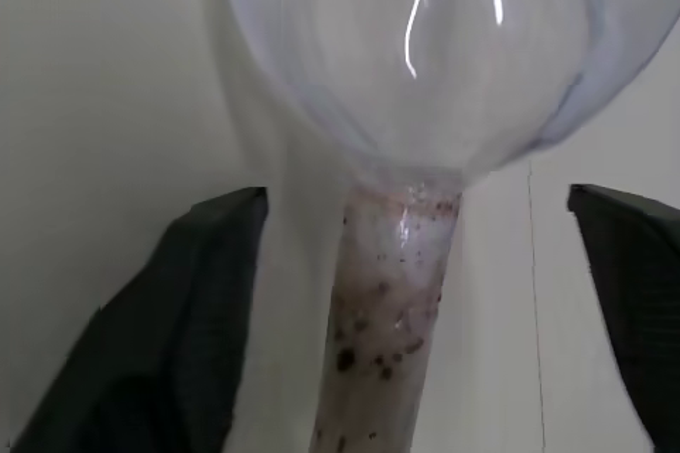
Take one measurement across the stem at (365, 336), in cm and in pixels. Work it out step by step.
Real size: about 1.8 cm
Edge pixels: (327, 331), (430, 346)
Apparent size = sqrt((430 - 327)^2 + (346 - 331)^2) = 104 px
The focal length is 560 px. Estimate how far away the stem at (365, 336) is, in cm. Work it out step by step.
Distance from the camera = focal length * real size / apparent size = 560 * 1.8 / 104 = 9.7 cm
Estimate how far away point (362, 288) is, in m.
0.090
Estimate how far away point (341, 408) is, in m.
0.092
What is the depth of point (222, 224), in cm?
7.7
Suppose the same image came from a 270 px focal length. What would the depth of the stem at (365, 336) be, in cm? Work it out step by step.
Distance from the camera = focal length * real size / apparent size = 270 * 1.8 / 104 = 4.7 cm
